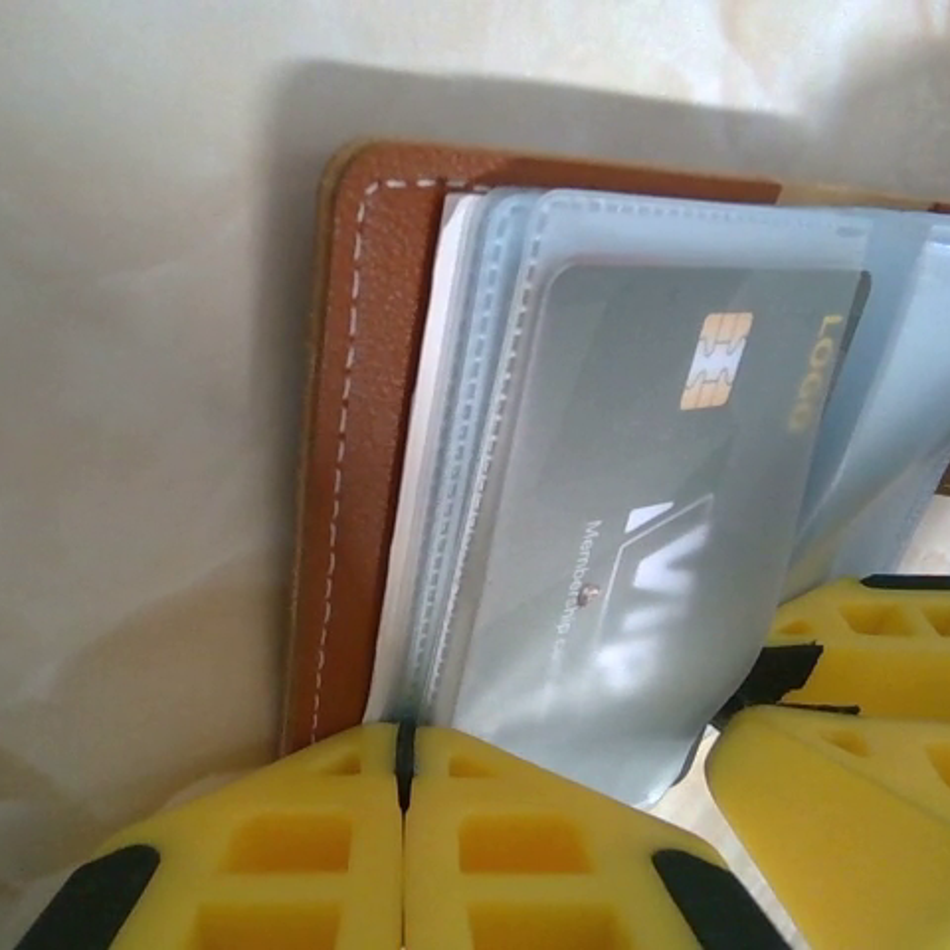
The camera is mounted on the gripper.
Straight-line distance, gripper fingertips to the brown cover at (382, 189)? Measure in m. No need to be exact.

From the fingertips, the distance to the brown cover at (382, 189) comes to 0.07 metres.

